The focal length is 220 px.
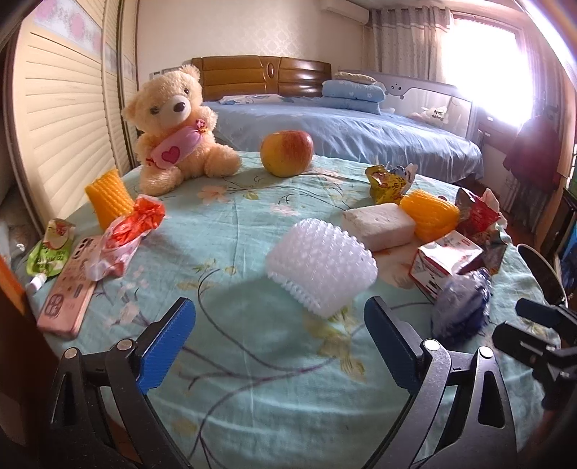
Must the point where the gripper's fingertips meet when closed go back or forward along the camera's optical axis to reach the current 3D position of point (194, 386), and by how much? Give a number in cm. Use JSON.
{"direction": "back", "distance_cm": 2.0}

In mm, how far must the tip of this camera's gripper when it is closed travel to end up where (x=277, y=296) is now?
45

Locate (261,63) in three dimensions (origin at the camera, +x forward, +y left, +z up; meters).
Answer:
(1.912, 0.177, 1.925)

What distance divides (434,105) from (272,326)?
7.531ft

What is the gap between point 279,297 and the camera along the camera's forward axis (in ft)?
0.57

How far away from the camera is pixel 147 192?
309 mm

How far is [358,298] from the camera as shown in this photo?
173mm

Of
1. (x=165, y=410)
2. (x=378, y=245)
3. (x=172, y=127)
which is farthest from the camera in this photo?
(x=172, y=127)

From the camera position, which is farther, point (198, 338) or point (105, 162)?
point (105, 162)

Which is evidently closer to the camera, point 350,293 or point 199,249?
point 350,293

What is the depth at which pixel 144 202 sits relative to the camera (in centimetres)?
21.6

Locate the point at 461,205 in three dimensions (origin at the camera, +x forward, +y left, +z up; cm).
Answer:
(21.7, -24.2, 4.2)

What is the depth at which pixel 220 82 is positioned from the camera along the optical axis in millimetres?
1845

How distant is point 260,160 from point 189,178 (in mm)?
149

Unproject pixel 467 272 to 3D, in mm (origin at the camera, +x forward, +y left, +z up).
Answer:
(140, -166, -31)

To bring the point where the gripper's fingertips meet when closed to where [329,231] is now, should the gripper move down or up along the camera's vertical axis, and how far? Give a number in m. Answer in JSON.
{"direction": "up", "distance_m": 0.039}

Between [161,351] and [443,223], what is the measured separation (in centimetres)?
27.7

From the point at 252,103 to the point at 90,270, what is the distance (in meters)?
1.96

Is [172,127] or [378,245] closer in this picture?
[378,245]

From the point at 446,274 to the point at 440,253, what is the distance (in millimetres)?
31

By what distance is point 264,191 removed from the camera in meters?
0.33

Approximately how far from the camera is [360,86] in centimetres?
138.3

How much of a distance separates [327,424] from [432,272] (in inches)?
5.86

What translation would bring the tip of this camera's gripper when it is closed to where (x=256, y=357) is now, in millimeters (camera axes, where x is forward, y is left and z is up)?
(1, 14, -45)

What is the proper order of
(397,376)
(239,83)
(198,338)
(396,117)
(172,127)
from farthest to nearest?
(239,83)
(396,117)
(172,127)
(198,338)
(397,376)

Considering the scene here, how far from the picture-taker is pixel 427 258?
16.5 centimetres

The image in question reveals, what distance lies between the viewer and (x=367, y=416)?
3.73 inches
